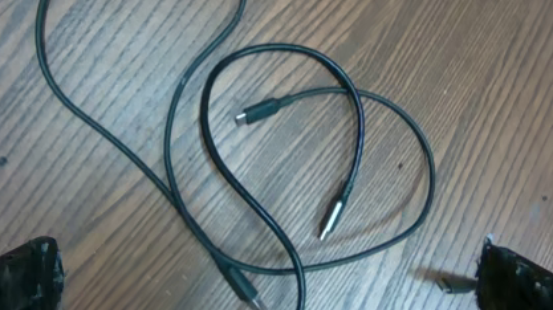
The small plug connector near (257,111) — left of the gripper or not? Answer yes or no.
yes
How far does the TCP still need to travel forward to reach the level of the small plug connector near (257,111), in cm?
18.6 cm
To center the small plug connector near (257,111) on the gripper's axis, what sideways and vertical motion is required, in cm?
left 1.2 cm, down 5.4 cm
